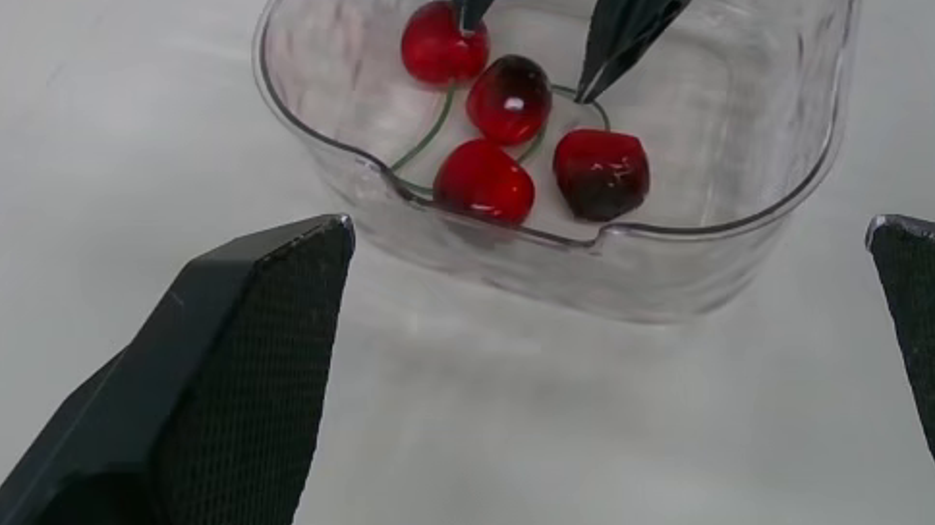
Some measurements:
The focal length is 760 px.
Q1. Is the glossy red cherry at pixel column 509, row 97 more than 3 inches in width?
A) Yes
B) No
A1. B) No

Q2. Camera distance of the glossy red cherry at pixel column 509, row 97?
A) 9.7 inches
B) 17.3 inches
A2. A) 9.7 inches

